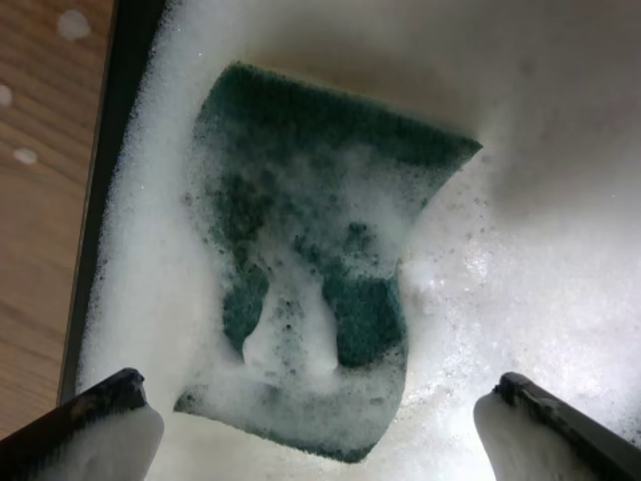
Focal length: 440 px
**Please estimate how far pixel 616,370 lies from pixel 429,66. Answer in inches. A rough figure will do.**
4 inches.

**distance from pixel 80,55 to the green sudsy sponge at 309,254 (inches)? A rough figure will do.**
4 inches.

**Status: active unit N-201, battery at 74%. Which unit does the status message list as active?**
N-201

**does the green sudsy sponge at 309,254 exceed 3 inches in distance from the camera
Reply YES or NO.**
YES.

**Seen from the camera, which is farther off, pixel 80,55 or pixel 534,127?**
Pixel 80,55.

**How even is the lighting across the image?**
It is uneven, with a bright area at the lower right and shadows toward the top.

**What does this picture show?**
A dark green scrubbing pad lies covered in white suds on a foamy surface with a dark edge, with two dark gripper fingers at the bottom of the view.

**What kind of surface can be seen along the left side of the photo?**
A brown surface with a wood-grain look.

